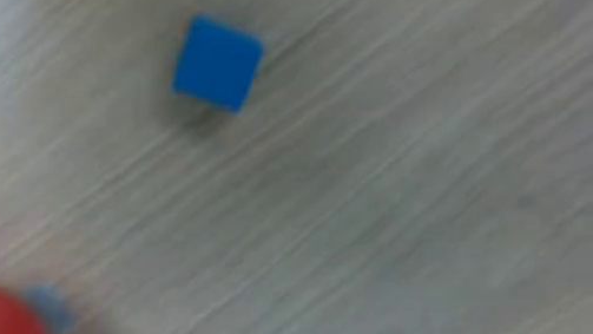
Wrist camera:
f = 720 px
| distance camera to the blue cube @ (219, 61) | 0.25 m |
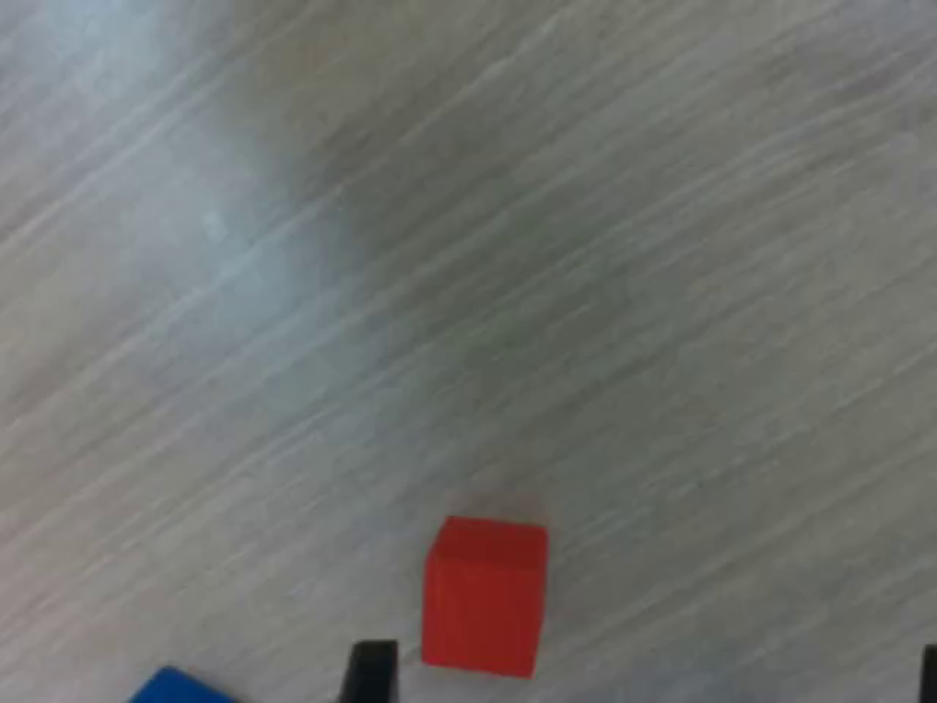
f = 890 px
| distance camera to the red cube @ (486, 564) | 0.20 m |
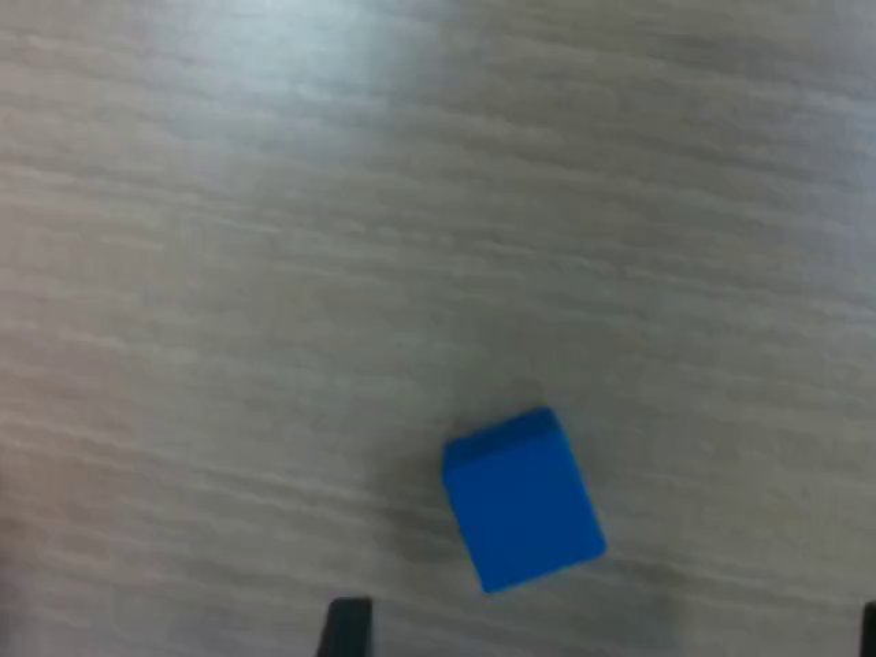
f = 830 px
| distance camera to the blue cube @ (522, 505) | 0.16 m |
